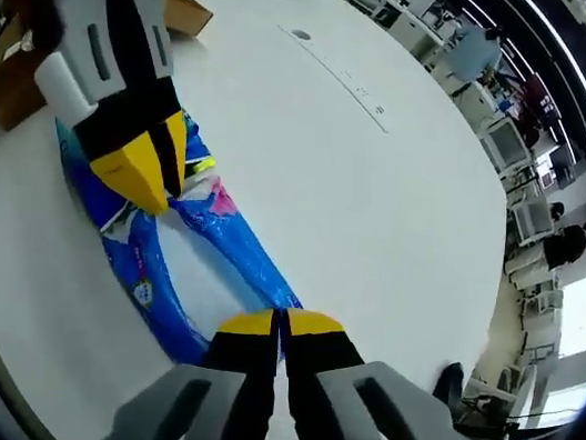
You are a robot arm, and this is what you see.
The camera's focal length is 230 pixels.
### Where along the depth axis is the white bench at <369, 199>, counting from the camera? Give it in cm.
About 26.0 cm.

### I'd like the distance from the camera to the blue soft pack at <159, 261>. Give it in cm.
About 10.8 cm.

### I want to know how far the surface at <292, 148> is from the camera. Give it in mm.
About 237 mm.

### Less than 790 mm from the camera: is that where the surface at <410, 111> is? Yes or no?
Yes.

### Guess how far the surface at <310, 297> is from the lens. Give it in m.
About 0.195 m.

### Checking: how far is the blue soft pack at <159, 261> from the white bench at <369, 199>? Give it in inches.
About 8.8 in.

